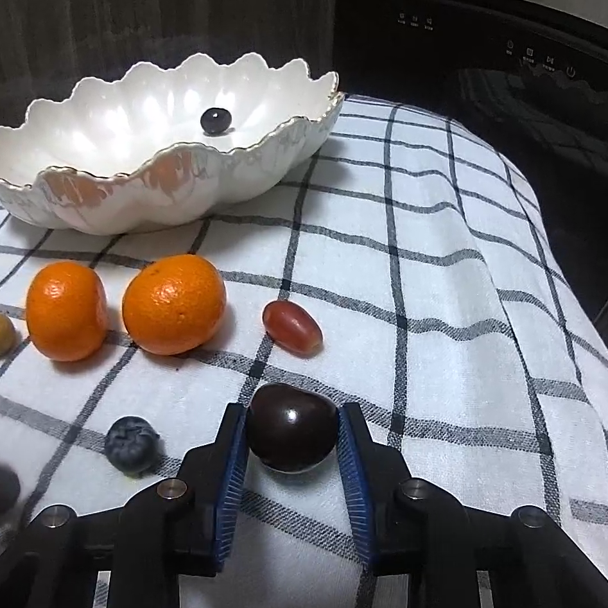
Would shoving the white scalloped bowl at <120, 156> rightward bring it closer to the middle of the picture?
yes

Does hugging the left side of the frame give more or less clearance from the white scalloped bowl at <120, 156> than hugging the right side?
less

